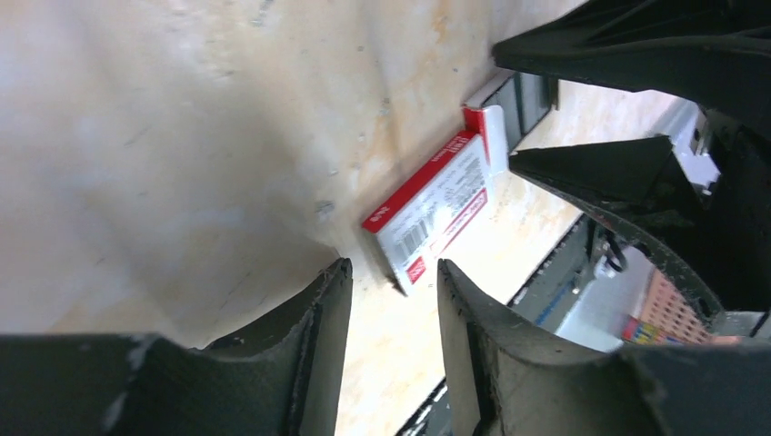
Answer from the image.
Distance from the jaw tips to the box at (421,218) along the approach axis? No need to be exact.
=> 2cm.
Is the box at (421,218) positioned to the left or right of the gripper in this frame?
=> Right.
